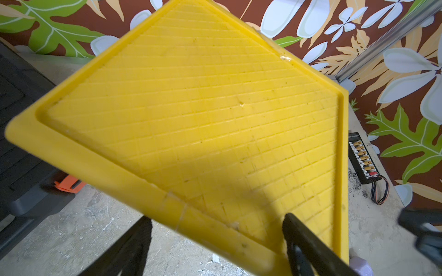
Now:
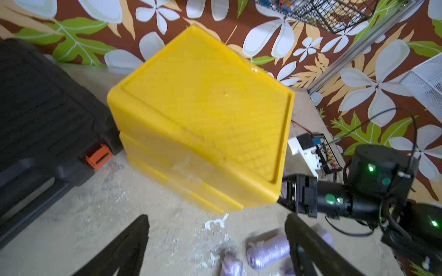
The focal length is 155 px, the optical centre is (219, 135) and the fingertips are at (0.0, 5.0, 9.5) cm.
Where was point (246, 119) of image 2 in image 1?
[278, 148]
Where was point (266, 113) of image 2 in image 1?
[308, 132]
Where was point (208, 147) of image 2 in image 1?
[213, 223]
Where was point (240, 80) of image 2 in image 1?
[264, 77]
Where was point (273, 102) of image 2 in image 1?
[317, 111]
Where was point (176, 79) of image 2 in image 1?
[155, 83]
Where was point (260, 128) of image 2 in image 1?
[302, 162]
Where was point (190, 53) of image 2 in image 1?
[182, 35]
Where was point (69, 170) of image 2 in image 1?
[31, 204]
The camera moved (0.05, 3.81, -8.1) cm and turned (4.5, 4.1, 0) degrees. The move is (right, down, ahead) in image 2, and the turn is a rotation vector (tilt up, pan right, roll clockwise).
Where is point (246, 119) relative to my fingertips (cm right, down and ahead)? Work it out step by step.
In image 1: (278, 148)
Lens distortion: small
Corrected for the turn = (278, 148) rotated by (-4.5, -4.1, 0) degrees = (266, 160)
Disparity in y = 160 - 119 = 41 px
Pixels from centre = 160 - 135 = 25 px
Depth = (focal length * move down - pixels from centre * move ahead) / disparity = (155 * 3.81 - 25 * (-8.1)) / 41 = (590.55 - (-202.5)) / 41 = 793.05 / 41 = 19.3 cm
Right of the camera = (x - centre x) * depth / focal length = (246 - 219) * 19.3 / 155 = 3.4 cm
Down from the camera = (y - centre y) * depth / focal length = (119 - 135) * 19.3 / 155 = -2.0 cm
From the fingertips = (right, down, depth) - fingertips = (3.4, -2.0, 19.3) - (0.0, 5.0, 9.5) = (3.4, -7.0, 9.8) cm
Between the fingers? no
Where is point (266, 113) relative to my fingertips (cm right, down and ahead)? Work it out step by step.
In image 1: (308, 132)
Lens distortion: small
Corrected for the turn = (308, 132) rotated by (-4.5, -4.1, 0) degrees = (294, 144)
Disparity in y = 144 - 113 = 31 px
Pixels from centre = 144 - 135 = 9 px
Depth = (focal length * move down - pixels from centre * move ahead) / disparity = (155 * 3.81 - 9 * (-8.1)) / 31 = (590.55 - (-72.9)) / 31 = 663.45 / 31 = 21.4 cm
Right of the camera ≈ 6.4 cm
Down from the camera ≈ -2.8 cm
From the fingertips = (right, down, depth) - fingertips = (6.4, -2.8, 21.4) - (0.0, 5.0, 9.5) = (6.4, -7.8, 11.9) cm
Between the fingers? no
